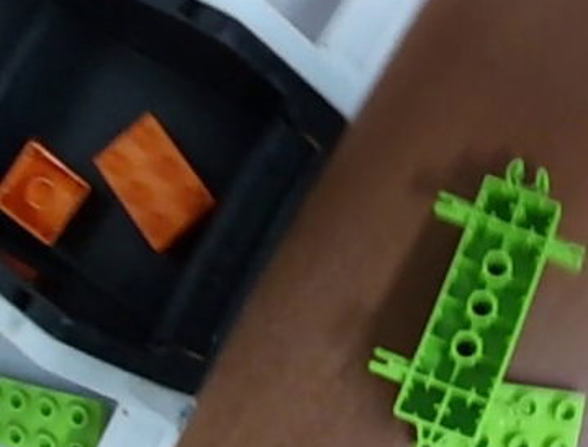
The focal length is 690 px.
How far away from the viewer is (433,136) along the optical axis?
0.282 meters

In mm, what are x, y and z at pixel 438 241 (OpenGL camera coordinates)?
(58, -7, -275)

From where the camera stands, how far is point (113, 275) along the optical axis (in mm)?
285

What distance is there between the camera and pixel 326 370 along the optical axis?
0.273 m

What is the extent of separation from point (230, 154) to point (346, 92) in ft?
0.202

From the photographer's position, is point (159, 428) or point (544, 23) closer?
point (159, 428)

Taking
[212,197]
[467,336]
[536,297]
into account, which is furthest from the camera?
[212,197]

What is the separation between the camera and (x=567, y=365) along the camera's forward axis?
0.849 ft

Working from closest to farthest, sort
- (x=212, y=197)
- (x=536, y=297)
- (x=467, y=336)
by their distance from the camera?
1. (x=467, y=336)
2. (x=536, y=297)
3. (x=212, y=197)

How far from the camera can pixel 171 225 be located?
26.7 centimetres

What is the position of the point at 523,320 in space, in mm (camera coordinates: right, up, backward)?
(91, -40, -264)

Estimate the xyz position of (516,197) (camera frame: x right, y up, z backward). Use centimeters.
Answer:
(8.4, 1.0, -25.2)

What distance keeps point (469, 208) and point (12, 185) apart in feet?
0.614

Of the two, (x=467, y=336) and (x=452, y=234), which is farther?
(x=452, y=234)

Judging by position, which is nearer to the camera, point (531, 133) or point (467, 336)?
point (467, 336)

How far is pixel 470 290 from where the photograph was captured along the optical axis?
252mm

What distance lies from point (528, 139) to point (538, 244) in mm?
54

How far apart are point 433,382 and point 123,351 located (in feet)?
0.355

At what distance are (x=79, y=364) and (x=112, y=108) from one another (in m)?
0.129

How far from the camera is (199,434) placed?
0.275 m

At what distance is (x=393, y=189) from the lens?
281 millimetres

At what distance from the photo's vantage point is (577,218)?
268 millimetres
